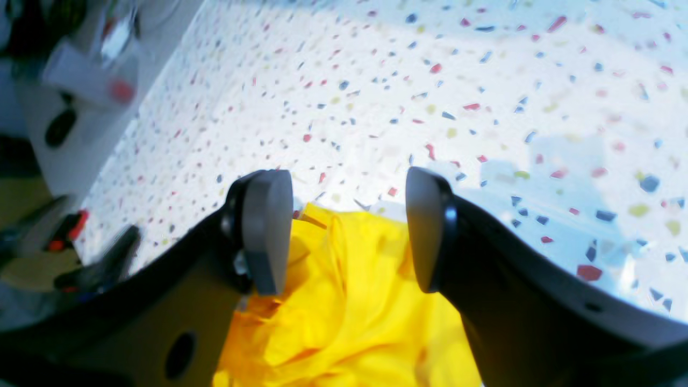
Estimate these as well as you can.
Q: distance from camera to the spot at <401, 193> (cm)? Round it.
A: It's about 32 centimeters away.
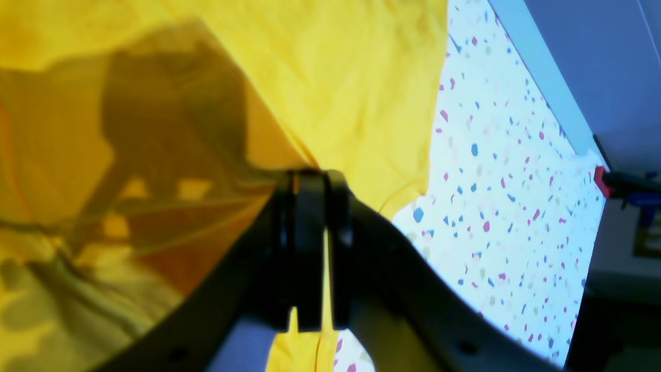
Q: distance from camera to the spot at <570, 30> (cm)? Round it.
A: It's about 52 centimeters away.
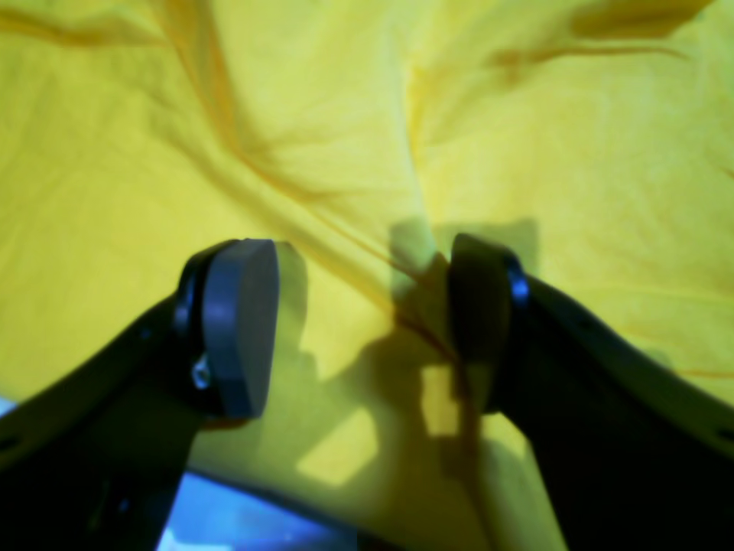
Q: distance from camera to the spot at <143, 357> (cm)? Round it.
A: It's about 7 centimeters away.
